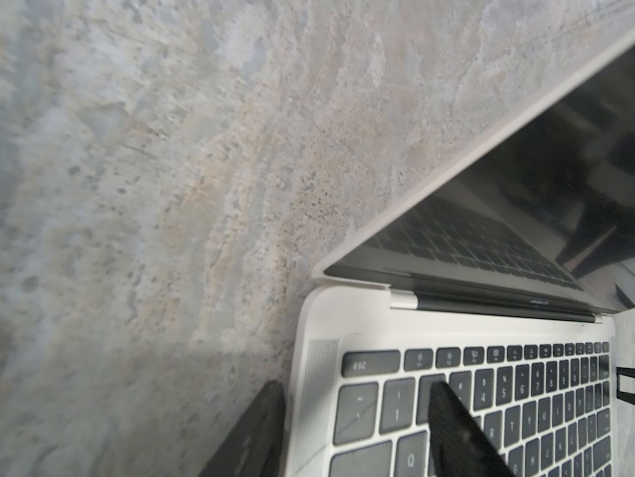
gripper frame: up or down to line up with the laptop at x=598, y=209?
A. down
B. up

B. up

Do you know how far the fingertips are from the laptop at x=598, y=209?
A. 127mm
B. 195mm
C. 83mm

C. 83mm

